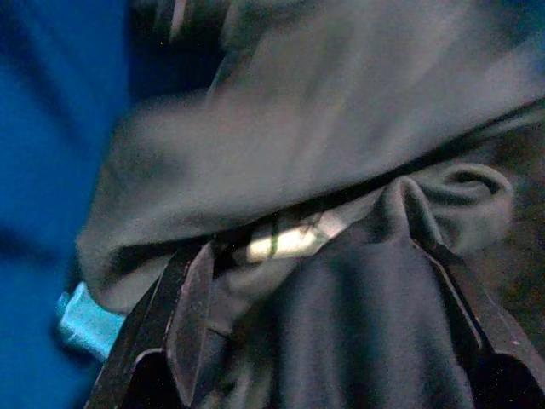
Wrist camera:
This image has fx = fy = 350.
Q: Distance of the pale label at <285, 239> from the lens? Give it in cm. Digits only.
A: 10.9
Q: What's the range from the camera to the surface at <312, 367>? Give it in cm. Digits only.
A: 7.3
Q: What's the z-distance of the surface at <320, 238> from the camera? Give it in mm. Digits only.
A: 109
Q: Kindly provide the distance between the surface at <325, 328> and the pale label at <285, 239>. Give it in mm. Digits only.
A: 36
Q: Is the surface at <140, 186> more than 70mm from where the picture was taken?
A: Yes.
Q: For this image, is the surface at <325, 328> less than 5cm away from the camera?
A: No.
